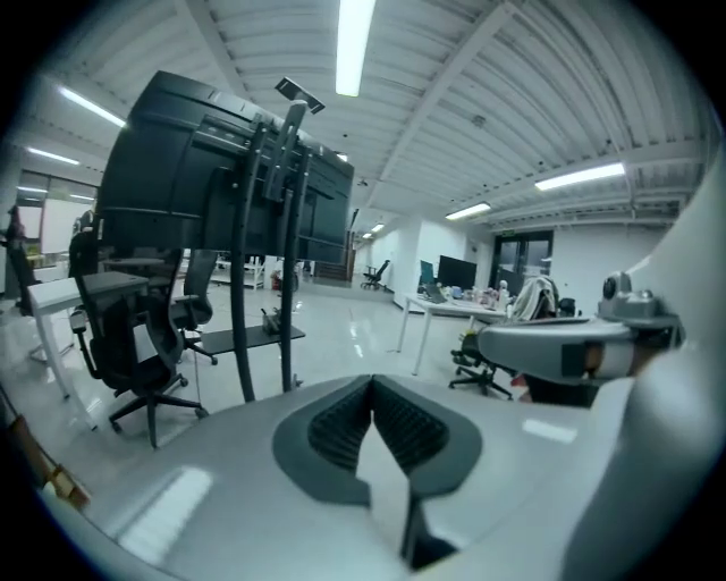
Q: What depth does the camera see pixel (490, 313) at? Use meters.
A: 1.492 meters.
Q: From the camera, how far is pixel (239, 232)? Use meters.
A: 0.473 meters.
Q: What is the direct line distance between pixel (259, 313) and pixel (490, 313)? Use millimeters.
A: 3082 millimeters.
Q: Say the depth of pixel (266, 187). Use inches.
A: 21.2 inches.
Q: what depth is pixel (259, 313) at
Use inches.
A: 96.0 inches.
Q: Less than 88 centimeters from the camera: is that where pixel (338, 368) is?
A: No.
